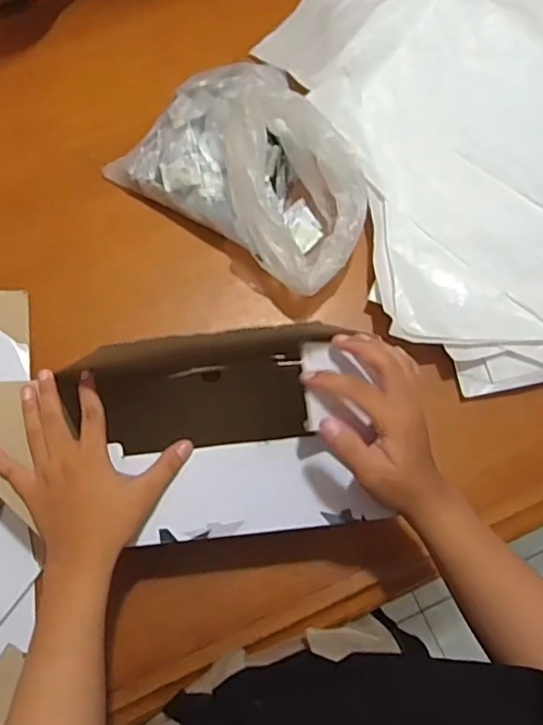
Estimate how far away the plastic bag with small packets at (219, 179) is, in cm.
59.6
